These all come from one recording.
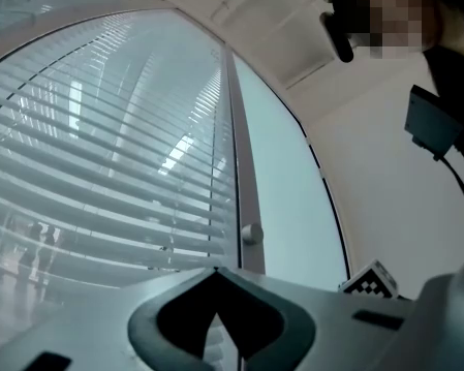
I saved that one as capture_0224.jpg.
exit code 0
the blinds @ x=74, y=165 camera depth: 117 millimetres
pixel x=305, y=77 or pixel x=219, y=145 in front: pixel x=219, y=145
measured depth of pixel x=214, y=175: 232 millimetres
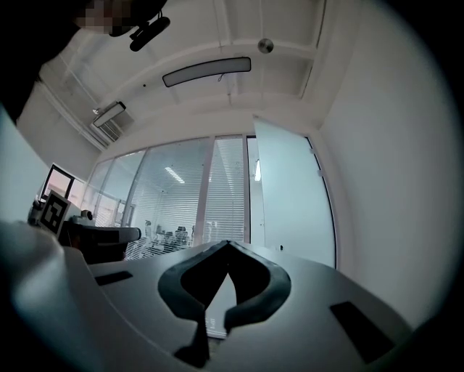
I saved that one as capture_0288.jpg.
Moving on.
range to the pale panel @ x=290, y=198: 756 millimetres
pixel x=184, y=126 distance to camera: 1628 millimetres
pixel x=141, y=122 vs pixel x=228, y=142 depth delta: 722 millimetres
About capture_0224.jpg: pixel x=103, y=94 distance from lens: 150 millimetres
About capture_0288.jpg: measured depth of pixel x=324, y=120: 1244 millimetres
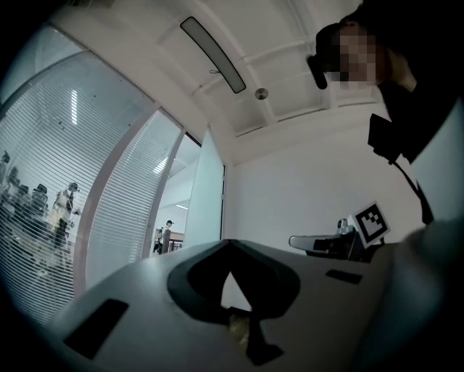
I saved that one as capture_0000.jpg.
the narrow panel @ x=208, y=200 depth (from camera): 1040 millimetres
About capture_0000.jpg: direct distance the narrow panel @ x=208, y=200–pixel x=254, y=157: 1359 millimetres
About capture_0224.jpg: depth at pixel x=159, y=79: 246 millimetres
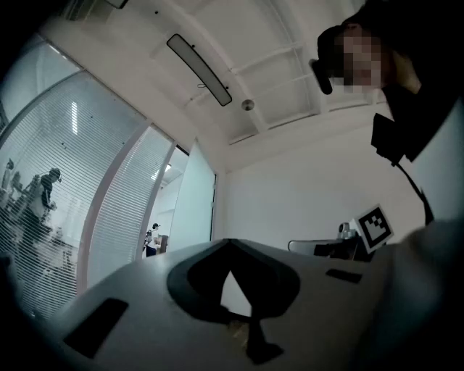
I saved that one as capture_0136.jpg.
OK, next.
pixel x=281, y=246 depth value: 1162 millimetres
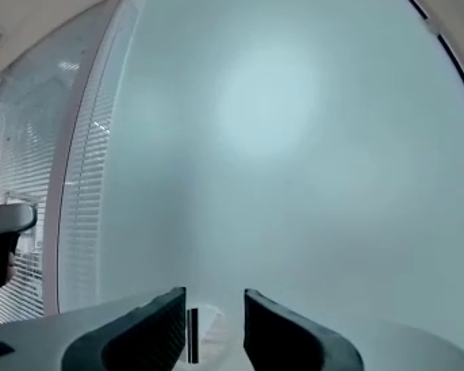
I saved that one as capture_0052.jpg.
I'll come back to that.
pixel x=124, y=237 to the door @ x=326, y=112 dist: 592 millimetres
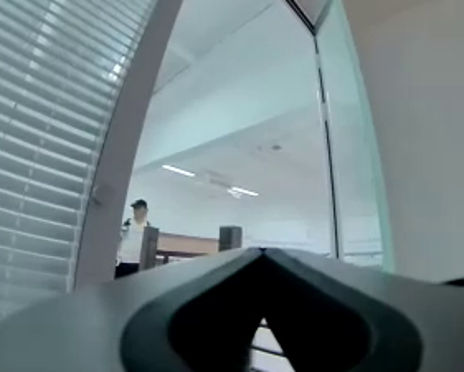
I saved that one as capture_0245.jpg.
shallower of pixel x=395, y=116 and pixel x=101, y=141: pixel x=101, y=141
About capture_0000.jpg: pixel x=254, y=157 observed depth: 2018 millimetres
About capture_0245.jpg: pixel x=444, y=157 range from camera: 904 millimetres
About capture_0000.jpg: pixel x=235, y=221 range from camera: 1598 millimetres
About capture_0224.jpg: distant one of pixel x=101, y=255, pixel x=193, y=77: pixel x=193, y=77
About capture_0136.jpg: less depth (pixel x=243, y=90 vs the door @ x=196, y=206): the door @ x=196, y=206
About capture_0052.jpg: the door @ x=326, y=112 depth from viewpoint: 471 millimetres
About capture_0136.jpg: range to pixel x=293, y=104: 1858 millimetres
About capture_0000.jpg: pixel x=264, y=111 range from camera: 1996 millimetres
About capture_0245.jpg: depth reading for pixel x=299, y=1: 1054 millimetres
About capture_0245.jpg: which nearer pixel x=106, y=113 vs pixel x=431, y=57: pixel x=106, y=113
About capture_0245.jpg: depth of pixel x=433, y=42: 962 millimetres
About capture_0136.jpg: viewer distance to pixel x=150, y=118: 1037 millimetres
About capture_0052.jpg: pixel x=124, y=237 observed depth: 465 millimetres
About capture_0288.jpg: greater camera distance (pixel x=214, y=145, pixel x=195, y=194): pixel x=214, y=145
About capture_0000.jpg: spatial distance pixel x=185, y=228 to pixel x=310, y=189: 1480 millimetres
